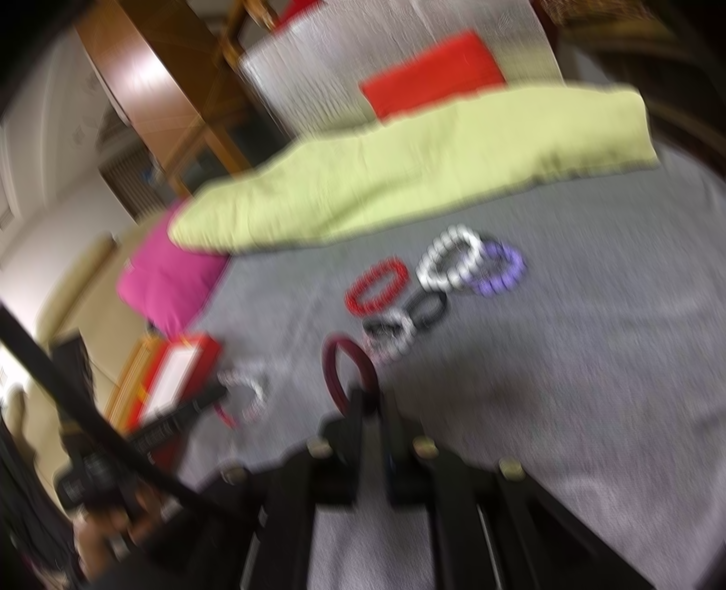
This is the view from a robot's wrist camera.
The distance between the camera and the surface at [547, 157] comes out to 22.6 cm.
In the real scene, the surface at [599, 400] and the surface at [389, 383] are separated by 14.0 cm, point to point.
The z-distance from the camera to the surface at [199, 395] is 19.6 cm.
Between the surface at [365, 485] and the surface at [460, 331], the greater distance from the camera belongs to the surface at [460, 331].
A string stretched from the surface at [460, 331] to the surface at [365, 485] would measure 12.1 cm.
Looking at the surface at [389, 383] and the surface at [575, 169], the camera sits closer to the surface at [389, 383].
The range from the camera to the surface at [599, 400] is 11.0 cm.
